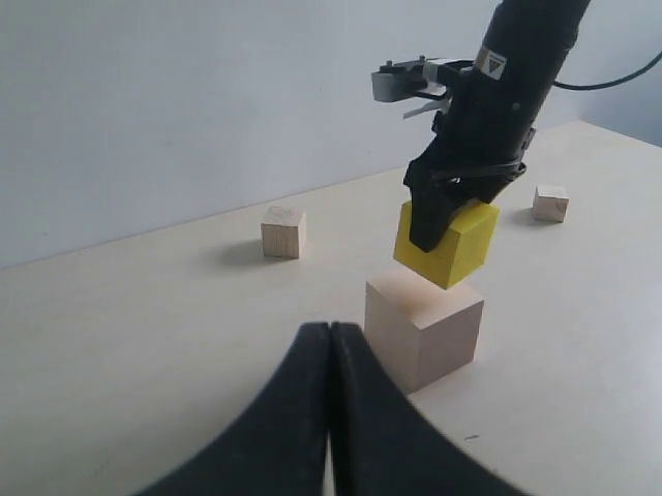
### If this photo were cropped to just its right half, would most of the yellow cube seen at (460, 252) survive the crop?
Yes.

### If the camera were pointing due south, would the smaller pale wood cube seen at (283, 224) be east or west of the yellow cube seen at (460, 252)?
East.

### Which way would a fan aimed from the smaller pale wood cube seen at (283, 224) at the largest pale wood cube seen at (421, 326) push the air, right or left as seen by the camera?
Right.

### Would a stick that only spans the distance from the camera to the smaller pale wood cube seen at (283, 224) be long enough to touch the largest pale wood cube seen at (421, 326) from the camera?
Yes.

